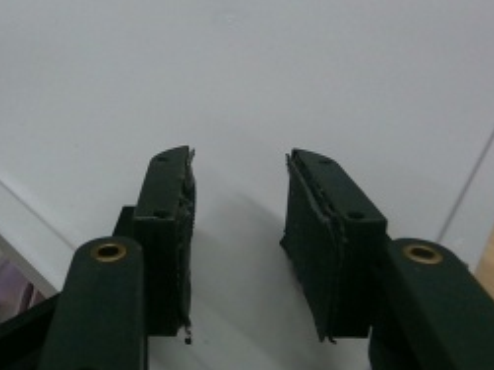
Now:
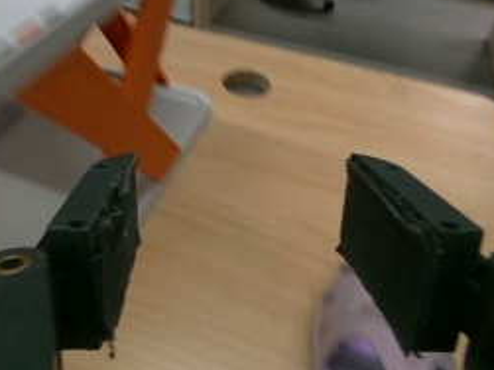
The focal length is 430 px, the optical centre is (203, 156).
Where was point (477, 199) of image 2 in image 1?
out of view
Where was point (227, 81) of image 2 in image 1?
hidden
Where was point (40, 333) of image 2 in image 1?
on the gripper
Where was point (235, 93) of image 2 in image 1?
hidden
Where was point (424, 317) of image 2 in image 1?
on the gripper
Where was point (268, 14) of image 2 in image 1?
hidden
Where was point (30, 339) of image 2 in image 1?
on the gripper
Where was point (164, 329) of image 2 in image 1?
out of view
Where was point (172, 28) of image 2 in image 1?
hidden
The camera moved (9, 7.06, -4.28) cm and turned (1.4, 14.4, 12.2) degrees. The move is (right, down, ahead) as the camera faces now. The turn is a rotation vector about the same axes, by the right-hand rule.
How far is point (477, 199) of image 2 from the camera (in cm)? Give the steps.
Same point in image 1: out of view, so can't triangulate
Estimated depth ≈ 33.4 cm
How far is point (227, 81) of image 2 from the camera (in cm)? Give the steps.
Same point in image 1: hidden, so can't triangulate
Estimated depth ≈ 44.0 cm
